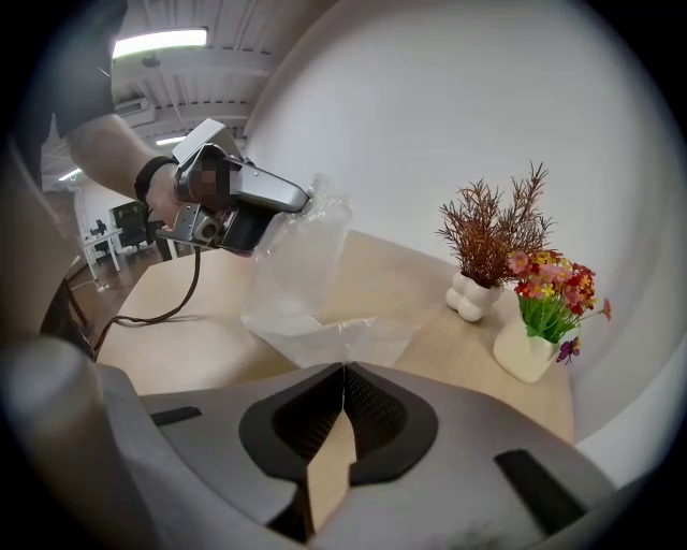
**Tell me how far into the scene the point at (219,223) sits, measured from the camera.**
14.7 cm

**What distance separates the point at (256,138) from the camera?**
211.8 cm

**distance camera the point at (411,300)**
34.4 cm

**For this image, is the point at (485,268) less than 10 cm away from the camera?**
no

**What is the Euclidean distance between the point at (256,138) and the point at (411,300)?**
350.9 cm

